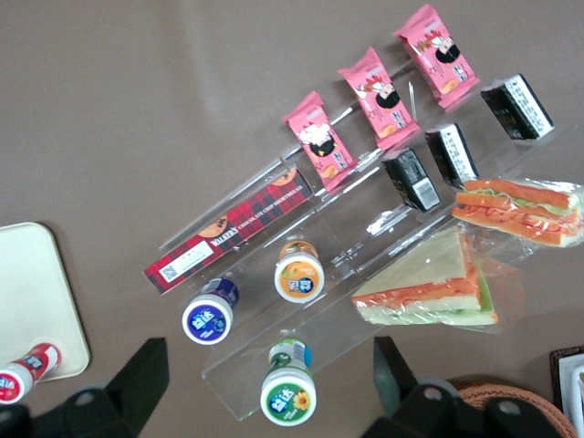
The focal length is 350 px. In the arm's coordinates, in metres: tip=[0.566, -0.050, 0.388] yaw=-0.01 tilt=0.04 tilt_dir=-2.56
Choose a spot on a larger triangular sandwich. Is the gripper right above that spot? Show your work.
Larger triangular sandwich: pixel (429, 288)
Going straight down, the gripper lands at: (299, 216)
Offset right in the image ≈ 0.129 m
Offset up in the image ≈ -0.042 m
Image right, in the arm's axes = (cos(yaw), sin(yaw)) = (cos(-0.01), sin(-0.01)) = (1.000, -0.010)
Image up, in the arm's axes = (-sin(yaw), cos(yaw)) = (0.010, 1.000)
Move = offset right × image right + offset up × image up = 0.129 × (1.000, -0.010) + (-0.042) × (0.010, 1.000) = (0.129, -0.043) m
New position = tip + move = (0.566, -0.050) + (0.129, -0.043) = (0.695, -0.093) m
Length of the move = √(0.129² + (-0.043)²) = 0.136 m
Lined up (within 0.02 m)? 0.136 ≥ 0.02, so no
